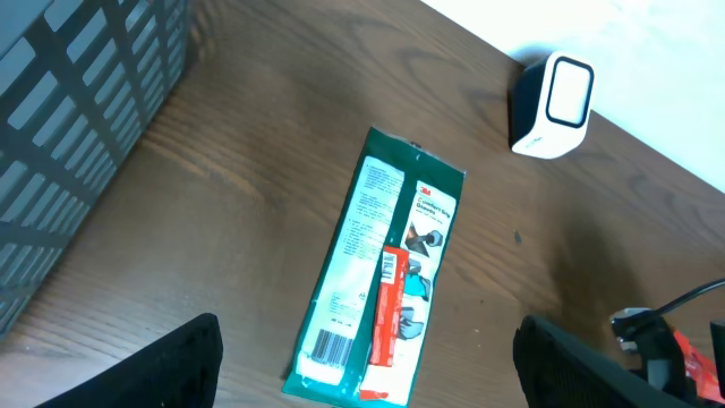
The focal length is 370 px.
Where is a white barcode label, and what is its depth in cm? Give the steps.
Location: (333, 345)
Edge pixels: (315, 344), (348, 355)
Size in pixels = √((348 - 315)² + (355 - 344)²) = 35 px
Real size ≈ 3.6 cm
Depth = focal length · real size / size in pixels = 370 · 3.6 / 35 = 38.1 cm
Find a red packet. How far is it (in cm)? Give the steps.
Location: (393, 266)
Edge pixels: (383, 365), (396, 249)
Size in pixels = √((396 - 383)² + (365 - 249)²) = 117 px
Real size ≈ 12.1 cm
Depth = focal length · real size / size in pixels = 370 · 12.1 / 117 = 38.3 cm
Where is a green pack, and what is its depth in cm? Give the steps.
Location: (406, 187)
Edge pixels: (325, 259), (432, 292)
Size in pixels = √((432 - 325)² + (292 - 259)²) = 112 px
Real size ≈ 12.7 cm
Depth = focal length · real size / size in pixels = 370 · 12.7 / 112 = 42.0 cm
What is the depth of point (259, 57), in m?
0.41
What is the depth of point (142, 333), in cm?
32.1
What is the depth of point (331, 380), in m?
0.36
